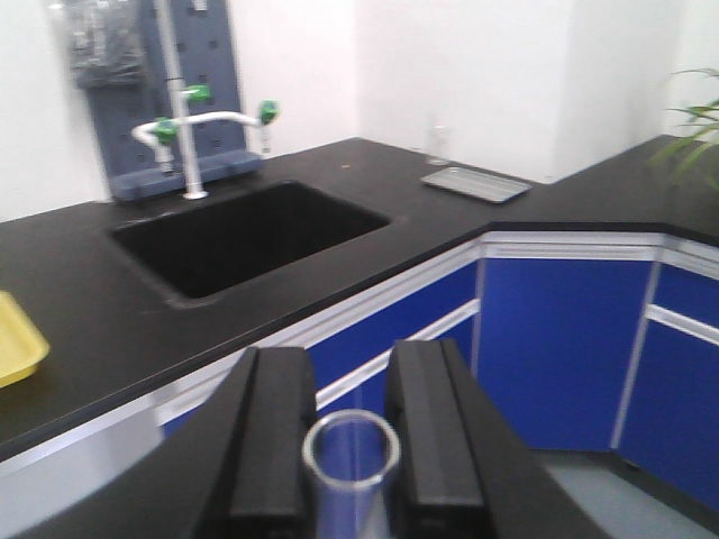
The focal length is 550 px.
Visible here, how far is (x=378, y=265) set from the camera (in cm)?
104.3

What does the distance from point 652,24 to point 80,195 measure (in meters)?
1.571

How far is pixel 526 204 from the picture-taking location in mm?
1289

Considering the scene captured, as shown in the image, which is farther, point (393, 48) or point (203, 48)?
point (393, 48)

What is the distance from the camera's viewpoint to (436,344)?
11.8 centimetres

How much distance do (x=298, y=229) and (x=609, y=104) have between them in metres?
0.899

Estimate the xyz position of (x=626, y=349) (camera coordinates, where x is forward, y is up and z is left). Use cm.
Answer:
(134.9, -25.0, -67.1)

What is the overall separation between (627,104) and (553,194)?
0.469 m

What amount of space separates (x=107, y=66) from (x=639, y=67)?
1383 mm

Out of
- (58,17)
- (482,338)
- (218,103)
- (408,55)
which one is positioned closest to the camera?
(58,17)

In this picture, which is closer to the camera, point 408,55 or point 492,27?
point 492,27

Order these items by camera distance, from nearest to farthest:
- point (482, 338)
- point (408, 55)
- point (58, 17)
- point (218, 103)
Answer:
point (58, 17), point (482, 338), point (218, 103), point (408, 55)

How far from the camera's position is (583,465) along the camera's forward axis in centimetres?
153.9

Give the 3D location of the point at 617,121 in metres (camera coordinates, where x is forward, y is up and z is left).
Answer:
(1.560, 0.348, -0.752)

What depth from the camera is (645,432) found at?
55.07 inches

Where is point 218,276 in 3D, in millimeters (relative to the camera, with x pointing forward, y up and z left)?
(1417, -78, 330)

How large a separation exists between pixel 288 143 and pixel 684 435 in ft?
4.280

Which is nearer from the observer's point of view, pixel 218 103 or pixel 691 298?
pixel 691 298

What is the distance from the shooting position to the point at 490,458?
8.3 cm

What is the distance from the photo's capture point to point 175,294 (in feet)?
3.122

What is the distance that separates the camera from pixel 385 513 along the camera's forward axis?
0.298ft

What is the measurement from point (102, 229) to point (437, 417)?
124.4cm

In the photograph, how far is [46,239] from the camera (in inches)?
45.83
